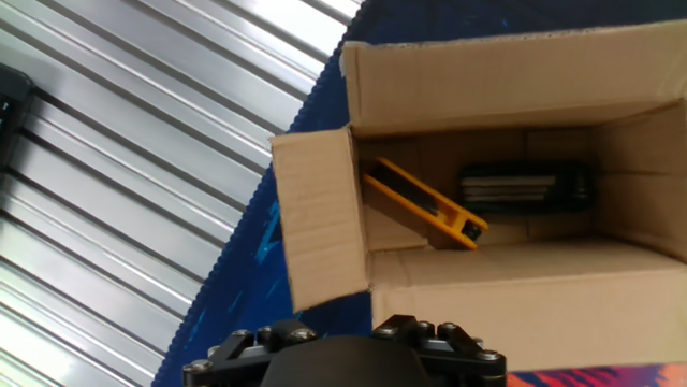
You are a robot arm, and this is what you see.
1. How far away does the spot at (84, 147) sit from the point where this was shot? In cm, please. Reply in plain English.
Close to 46.0 centimetres.
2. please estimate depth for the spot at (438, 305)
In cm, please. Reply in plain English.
Close to 30.0 centimetres.
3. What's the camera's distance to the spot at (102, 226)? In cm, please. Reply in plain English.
Estimated at 46.1 centimetres.
